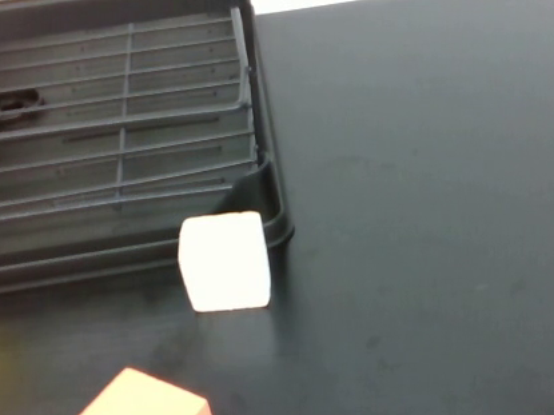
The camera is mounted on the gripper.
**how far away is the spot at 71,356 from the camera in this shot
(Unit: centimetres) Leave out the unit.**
36

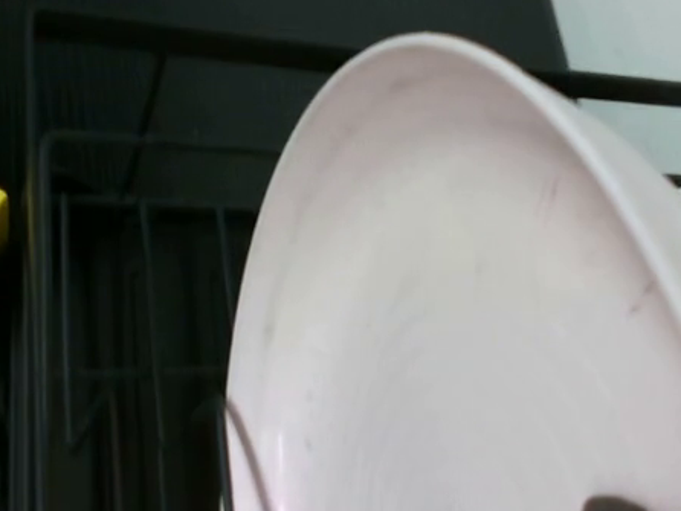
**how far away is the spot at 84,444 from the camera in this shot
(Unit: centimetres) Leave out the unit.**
31

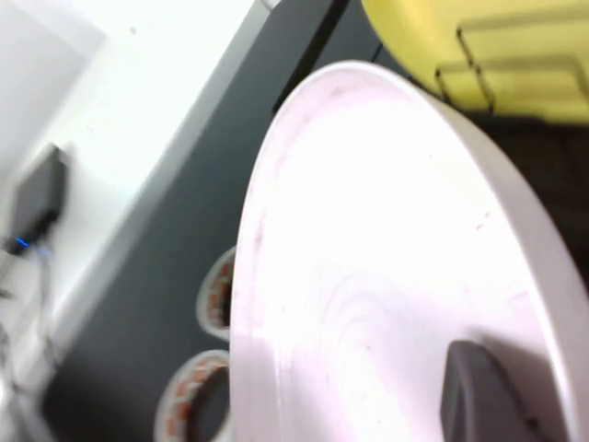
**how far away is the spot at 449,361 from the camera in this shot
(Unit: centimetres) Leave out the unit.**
11

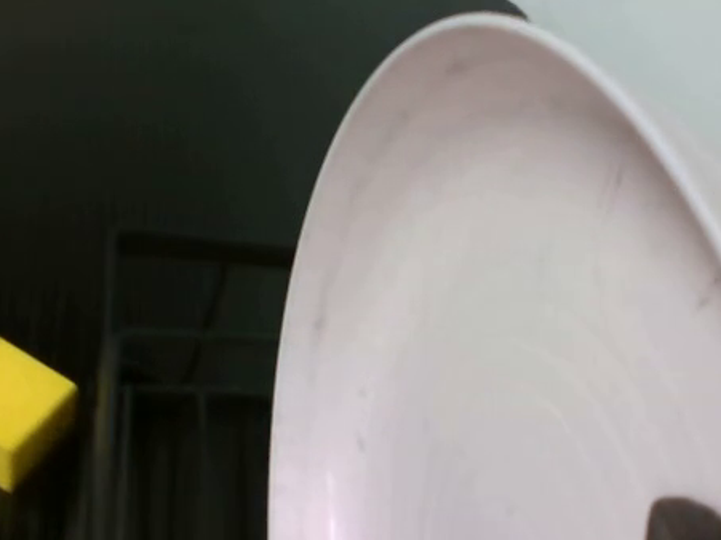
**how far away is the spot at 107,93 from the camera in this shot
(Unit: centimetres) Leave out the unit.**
51

